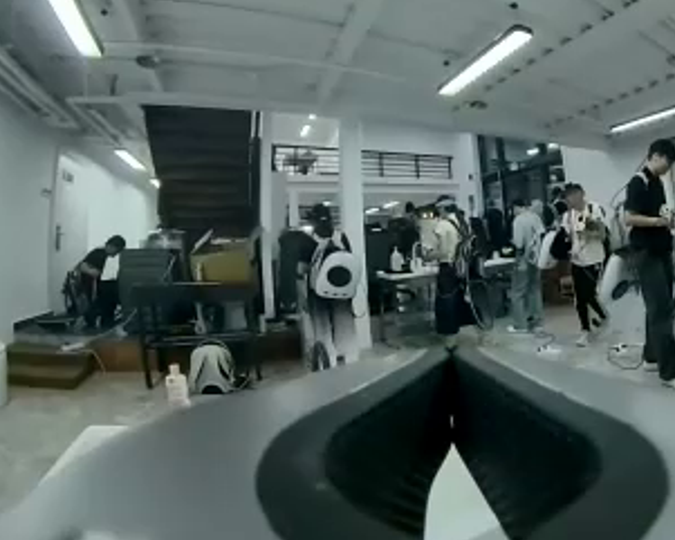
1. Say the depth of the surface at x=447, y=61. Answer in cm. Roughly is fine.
290 cm
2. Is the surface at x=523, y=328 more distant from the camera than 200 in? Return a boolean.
False
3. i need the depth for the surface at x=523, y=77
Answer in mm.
2992 mm
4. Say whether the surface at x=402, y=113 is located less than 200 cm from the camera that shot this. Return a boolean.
False
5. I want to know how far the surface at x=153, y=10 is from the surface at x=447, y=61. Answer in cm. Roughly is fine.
276 cm
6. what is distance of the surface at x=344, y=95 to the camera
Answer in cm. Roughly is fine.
379 cm
